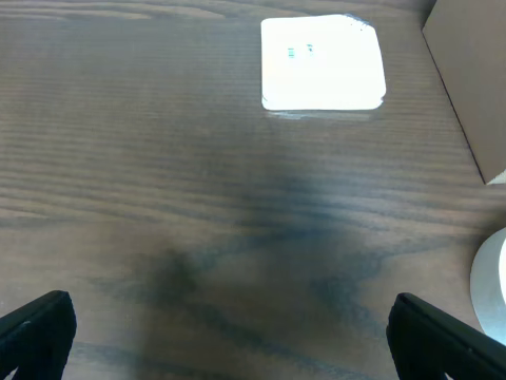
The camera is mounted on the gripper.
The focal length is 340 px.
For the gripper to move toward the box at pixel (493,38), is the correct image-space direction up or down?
up
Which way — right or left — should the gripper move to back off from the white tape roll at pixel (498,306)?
left
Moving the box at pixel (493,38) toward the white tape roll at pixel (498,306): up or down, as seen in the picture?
down
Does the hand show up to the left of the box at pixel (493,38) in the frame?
yep
